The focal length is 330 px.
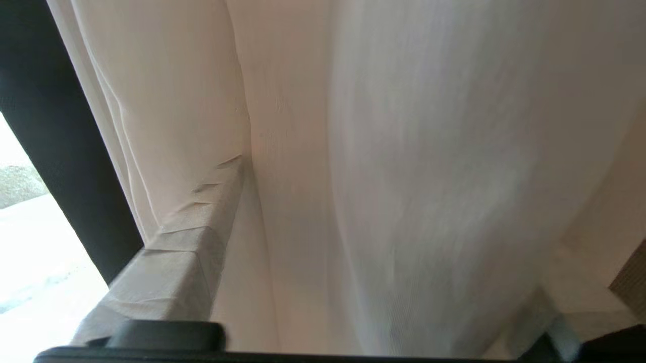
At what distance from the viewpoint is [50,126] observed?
0.27 m

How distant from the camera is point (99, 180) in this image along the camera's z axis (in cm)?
30.0

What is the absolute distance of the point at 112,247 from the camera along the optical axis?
34.4cm

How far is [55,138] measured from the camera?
27.2 centimetres

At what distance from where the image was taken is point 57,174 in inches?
11.32

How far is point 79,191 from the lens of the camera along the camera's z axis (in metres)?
0.30

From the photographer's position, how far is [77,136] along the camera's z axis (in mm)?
276

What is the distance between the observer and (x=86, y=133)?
275 millimetres

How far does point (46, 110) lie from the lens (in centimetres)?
25.8
